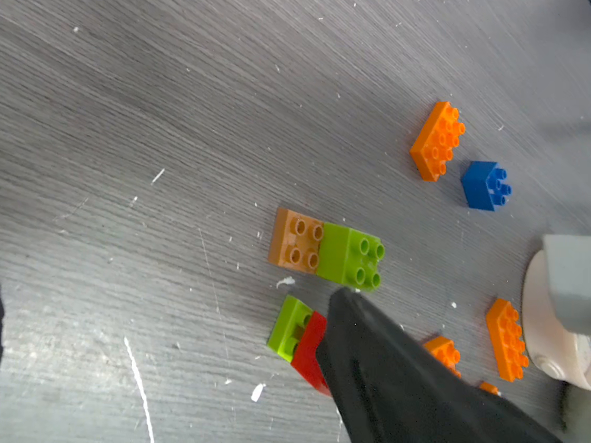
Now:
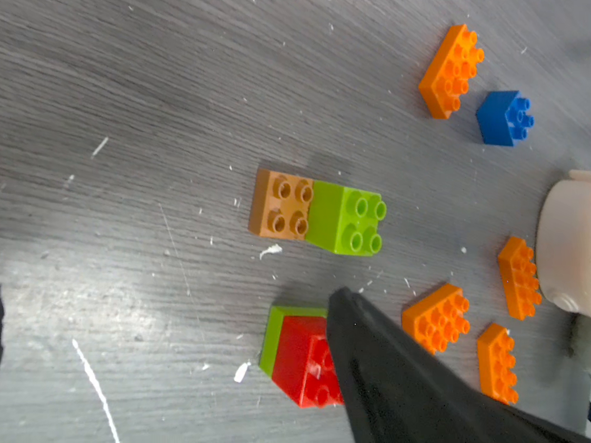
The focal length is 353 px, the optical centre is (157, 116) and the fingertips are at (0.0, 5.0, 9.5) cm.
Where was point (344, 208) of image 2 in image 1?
[350, 245]
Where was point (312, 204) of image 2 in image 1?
[322, 241]
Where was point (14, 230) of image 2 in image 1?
[90, 237]
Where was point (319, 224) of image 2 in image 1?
[328, 259]
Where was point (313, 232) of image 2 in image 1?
[322, 266]
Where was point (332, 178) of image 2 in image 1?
[338, 223]
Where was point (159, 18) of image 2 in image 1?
[208, 79]
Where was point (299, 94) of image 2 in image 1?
[312, 148]
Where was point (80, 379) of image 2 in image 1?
[127, 375]
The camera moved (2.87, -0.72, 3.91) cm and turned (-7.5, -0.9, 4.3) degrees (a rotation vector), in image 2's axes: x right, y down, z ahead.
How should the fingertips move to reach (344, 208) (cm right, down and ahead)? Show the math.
Same point in image 1: (350, 245)
Lens distortion: small, but non-square pixels can throw off triangulation
Depth by eye: about 17.9 cm
Right of the camera: about 9.5 cm
Down from the camera: about 4.4 cm
From the fingertips = (right, down, depth) - fingertips = (9.5, 4.4, 17.9) - (0.0, 5.0, 9.5) = (9.5, -0.6, 8.4) cm
Would the fingertips close on that exact spot? no
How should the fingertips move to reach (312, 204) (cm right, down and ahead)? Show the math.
Same point in image 1: (322, 241)
Lens distortion: small, but non-square pixels can throw off triangulation
Depth by eye: about 19.2 cm
Right of the camera: about 8.4 cm
Down from the camera: about 4.5 cm
From the fingertips = (right, down, depth) - fingertips = (8.4, 4.5, 19.2) - (0.0, 5.0, 9.5) = (8.4, -0.5, 9.7) cm
Would the fingertips close on that exact spot? no
